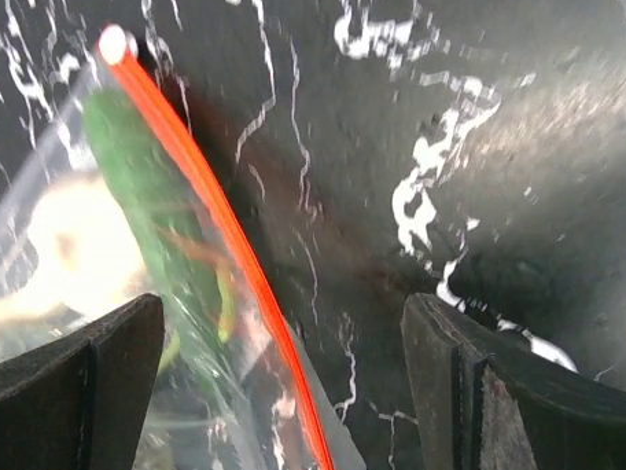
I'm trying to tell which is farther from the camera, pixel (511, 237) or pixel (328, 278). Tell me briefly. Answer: Between pixel (511, 237) and pixel (328, 278), the one lying at greater depth is pixel (328, 278).
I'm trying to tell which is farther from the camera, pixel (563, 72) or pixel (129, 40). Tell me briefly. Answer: Between pixel (563, 72) and pixel (129, 40), the one lying at greater depth is pixel (129, 40).
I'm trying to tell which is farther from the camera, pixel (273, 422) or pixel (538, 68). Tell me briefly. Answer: Between pixel (273, 422) and pixel (538, 68), the one lying at greater depth is pixel (273, 422).
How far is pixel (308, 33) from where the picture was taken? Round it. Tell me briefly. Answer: The camera is separated from pixel (308, 33) by 22 centimeters.
